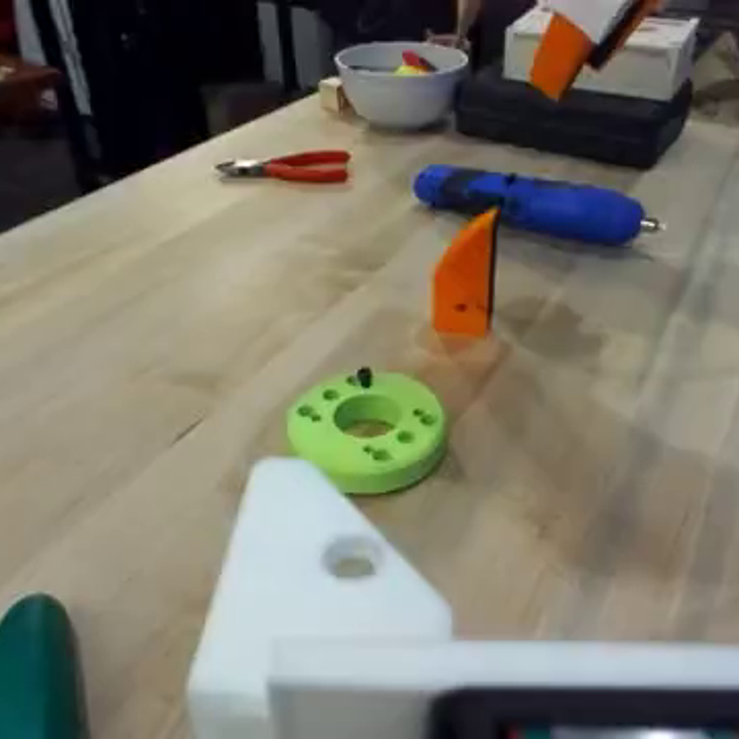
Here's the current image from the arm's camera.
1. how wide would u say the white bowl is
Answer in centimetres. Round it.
around 12 cm
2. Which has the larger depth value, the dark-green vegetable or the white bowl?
the white bowl
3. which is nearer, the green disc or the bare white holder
the bare white holder
